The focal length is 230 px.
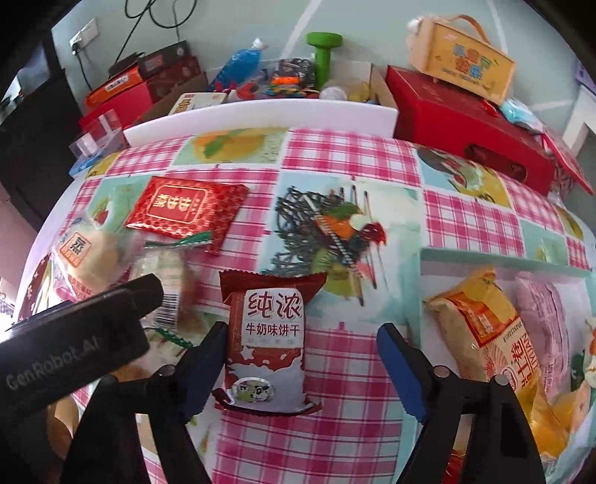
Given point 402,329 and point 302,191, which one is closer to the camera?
point 402,329

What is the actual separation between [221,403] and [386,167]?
214 millimetres

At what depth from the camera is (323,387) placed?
0.118m

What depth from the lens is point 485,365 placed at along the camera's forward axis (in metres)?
0.085

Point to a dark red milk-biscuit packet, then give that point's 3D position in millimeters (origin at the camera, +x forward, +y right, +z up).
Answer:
(266, 335), at (103, -16, -34)

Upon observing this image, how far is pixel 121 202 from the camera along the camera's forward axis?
18.7 cm

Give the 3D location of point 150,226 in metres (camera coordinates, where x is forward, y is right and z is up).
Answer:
(0.164, -0.129, 0.031)

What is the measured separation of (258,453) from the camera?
0.320 ft

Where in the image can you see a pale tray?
(503, 261)

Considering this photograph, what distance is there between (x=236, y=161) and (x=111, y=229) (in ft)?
0.492

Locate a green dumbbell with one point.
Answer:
(324, 48)

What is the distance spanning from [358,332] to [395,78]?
0.443 metres

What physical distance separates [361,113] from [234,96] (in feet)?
0.919

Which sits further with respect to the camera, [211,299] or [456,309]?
[211,299]

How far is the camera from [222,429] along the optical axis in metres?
0.104

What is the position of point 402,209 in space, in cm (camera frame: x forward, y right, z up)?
(16.8, 8.0, 4.2)

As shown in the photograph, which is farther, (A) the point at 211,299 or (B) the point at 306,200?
(B) the point at 306,200

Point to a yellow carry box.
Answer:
[462, 60]

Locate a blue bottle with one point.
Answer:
(238, 63)

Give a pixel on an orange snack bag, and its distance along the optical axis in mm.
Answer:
(488, 335), 89 mm

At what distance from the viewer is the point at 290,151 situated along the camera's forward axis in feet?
0.639

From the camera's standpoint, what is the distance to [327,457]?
3.79 inches

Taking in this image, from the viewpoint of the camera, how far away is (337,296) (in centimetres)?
14.4
